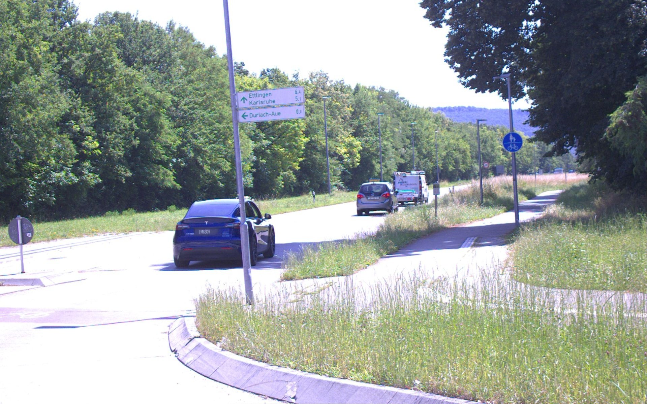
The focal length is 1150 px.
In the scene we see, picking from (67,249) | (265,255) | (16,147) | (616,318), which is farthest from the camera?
(16,147)

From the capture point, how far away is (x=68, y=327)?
1497cm

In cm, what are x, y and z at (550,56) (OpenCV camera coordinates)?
(840, -518, 4239)

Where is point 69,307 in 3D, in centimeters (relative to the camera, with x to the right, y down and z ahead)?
(-390, 168, 1787)

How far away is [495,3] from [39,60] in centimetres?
3344

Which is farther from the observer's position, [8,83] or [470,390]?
[8,83]

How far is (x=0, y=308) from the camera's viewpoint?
17.6m

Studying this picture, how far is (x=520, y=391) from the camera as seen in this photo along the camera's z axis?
7.30 m

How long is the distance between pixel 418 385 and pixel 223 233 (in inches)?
741

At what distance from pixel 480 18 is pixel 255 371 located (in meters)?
27.7

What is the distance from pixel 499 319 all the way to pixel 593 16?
89.6 feet

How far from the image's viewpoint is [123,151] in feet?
238

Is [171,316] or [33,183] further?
[33,183]

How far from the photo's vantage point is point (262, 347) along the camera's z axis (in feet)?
31.3

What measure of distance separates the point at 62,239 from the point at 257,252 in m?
16.7

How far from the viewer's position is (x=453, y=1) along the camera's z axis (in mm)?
36678

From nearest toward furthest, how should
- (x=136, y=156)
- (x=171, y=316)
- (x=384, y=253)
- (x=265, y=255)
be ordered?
1. (x=171, y=316)
2. (x=384, y=253)
3. (x=265, y=255)
4. (x=136, y=156)

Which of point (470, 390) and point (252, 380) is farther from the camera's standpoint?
point (252, 380)

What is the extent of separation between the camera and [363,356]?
28.1 feet

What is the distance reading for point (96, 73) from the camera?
7345 cm

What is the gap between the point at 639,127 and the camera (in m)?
26.4

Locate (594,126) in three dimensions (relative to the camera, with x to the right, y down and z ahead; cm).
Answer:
(912, -238, 3858)

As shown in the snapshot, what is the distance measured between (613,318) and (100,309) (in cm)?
1026
